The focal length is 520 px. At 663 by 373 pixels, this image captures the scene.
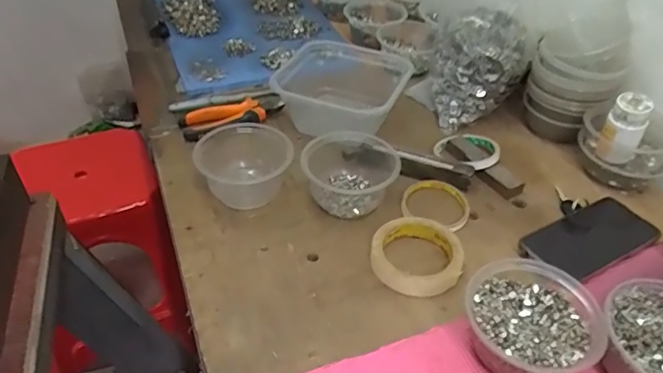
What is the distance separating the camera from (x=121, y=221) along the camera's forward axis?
3.303 feet

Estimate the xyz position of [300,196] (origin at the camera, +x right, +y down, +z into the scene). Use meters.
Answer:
(-0.038, 0.012, 0.653)

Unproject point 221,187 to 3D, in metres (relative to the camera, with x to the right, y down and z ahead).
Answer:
(-0.129, 0.001, 0.613)

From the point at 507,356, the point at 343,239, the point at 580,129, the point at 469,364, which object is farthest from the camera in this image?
the point at 580,129

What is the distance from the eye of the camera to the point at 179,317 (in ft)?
3.82

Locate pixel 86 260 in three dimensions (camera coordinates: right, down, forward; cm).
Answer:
(-35.9, 10.8, 76.6)

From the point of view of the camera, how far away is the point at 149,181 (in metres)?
1.03

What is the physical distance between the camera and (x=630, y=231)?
2.318ft

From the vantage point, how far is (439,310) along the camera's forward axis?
1.737 ft

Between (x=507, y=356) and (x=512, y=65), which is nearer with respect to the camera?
(x=507, y=356)

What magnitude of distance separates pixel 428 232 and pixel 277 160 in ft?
0.69

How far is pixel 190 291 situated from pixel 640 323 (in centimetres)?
41.9

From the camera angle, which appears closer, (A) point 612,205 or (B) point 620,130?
(B) point 620,130

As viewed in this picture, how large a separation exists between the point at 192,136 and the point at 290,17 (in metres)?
0.41

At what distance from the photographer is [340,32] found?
3.332 feet

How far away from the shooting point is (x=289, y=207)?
639 millimetres

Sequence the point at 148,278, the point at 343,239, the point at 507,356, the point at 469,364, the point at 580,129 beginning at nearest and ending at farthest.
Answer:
the point at 507,356, the point at 469,364, the point at 343,239, the point at 580,129, the point at 148,278

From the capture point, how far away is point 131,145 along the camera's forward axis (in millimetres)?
1101

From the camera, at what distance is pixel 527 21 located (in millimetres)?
755

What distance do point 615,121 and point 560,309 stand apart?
0.27 metres

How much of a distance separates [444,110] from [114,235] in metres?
0.67

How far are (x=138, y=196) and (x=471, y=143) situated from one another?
642 millimetres

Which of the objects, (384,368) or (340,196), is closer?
(384,368)
